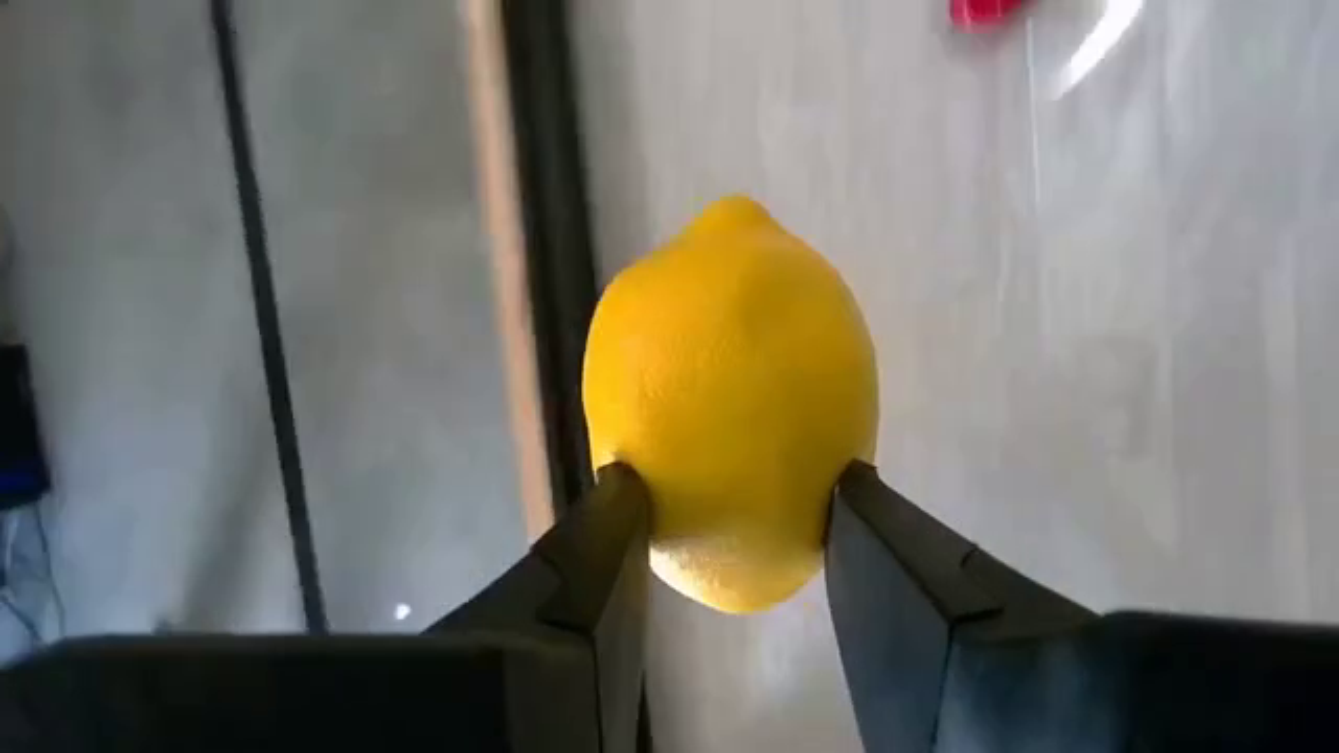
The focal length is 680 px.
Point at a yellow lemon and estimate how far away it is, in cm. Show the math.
Location: (727, 379)
Edges: (632, 467), (867, 335)
Size in the image = √((867 - 632)² + (467 - 335)²) = 270 px
True size ≈ 4.2 cm
Depth = focal length · true size / size in the image = 680 · 4.2 / 270 = 10.6 cm
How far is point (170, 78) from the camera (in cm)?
154.6
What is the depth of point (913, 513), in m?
0.09
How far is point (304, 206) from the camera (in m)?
1.43
